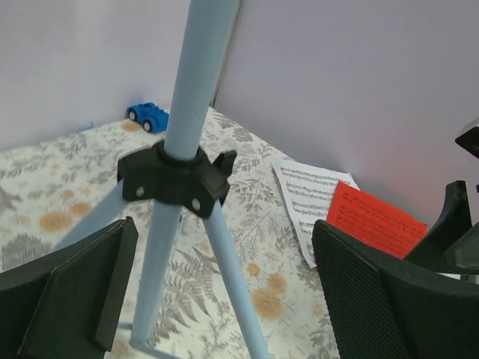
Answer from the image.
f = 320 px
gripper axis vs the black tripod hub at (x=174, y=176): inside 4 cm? Yes
